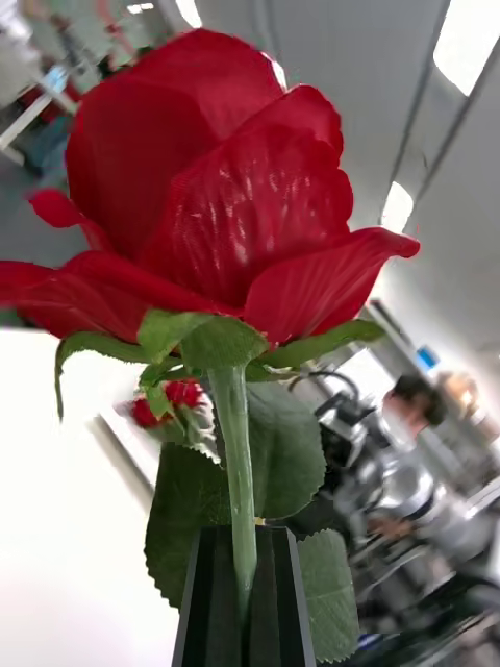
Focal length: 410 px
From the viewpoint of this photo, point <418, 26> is nine feet away.
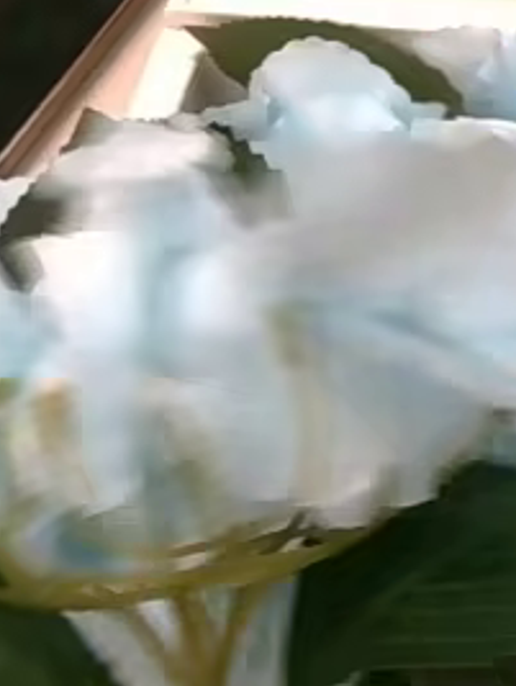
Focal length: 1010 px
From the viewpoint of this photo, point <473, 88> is one foot away.
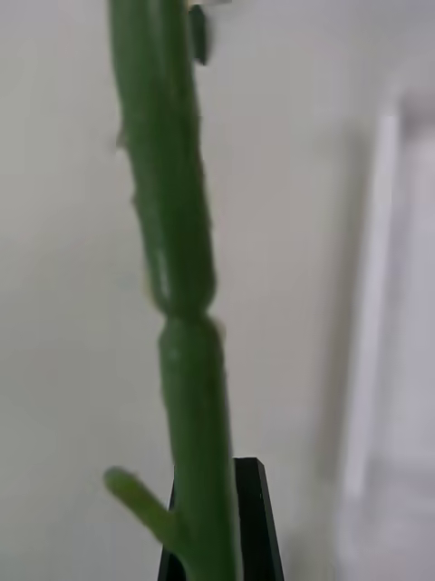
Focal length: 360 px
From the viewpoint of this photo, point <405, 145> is one foot away.
